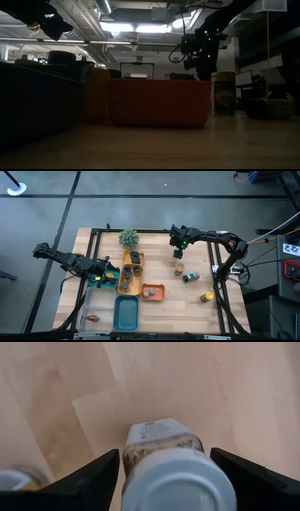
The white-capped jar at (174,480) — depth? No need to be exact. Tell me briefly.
0.06m from the camera.

